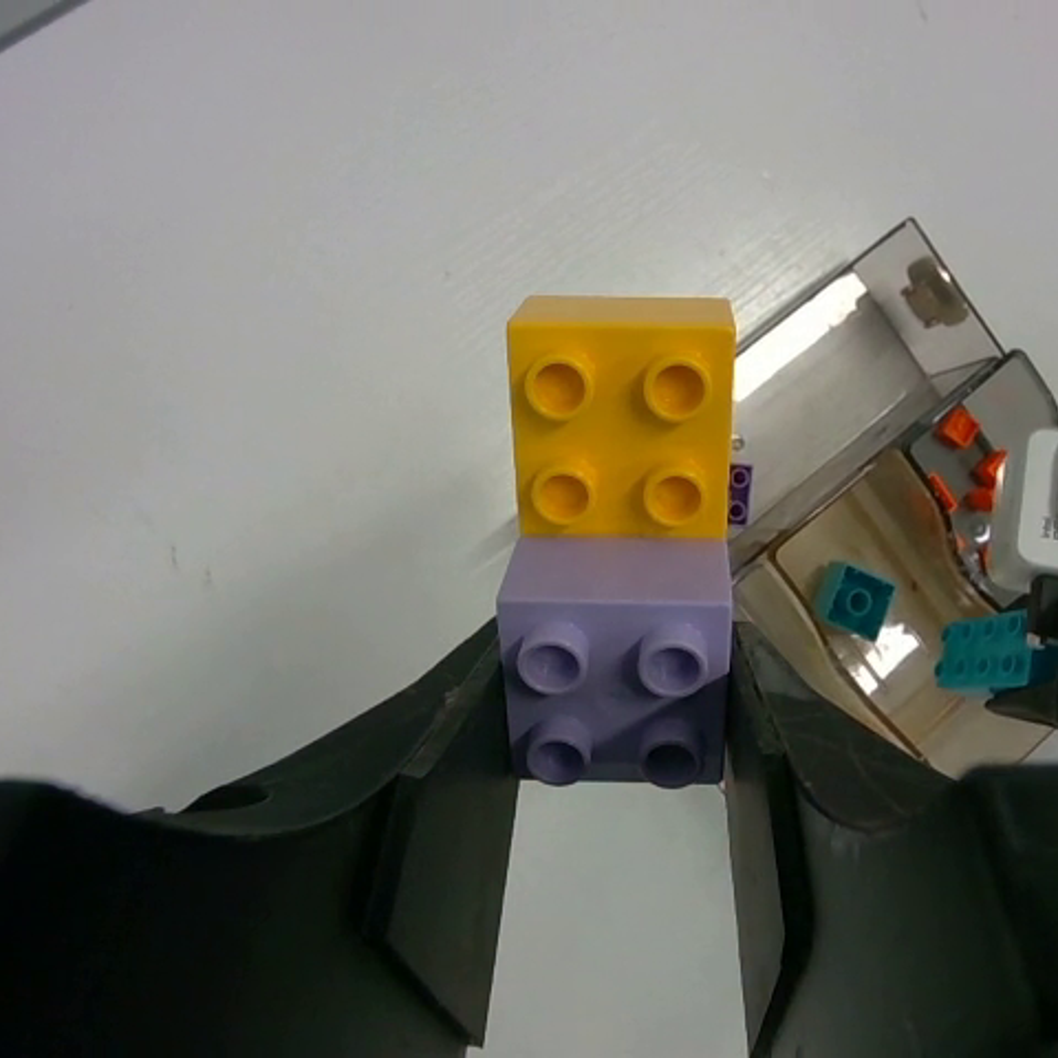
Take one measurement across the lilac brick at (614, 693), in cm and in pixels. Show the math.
True span ≈ 3.6 cm
Endpoints: (614, 538), (614, 779)
Span in the image = 779 - 538 = 241 px
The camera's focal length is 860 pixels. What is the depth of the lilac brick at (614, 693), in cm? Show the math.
Depth = focal length · true span / span in the image = 860 · 3.6 / 241 = 12.8 cm
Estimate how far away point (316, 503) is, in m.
0.399
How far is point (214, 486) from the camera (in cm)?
38.9
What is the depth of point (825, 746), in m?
0.088
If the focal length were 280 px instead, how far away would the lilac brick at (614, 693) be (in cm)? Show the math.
Depth = focal length · true span / span in the image = 280 · 3.6 / 241 = 4.2 cm
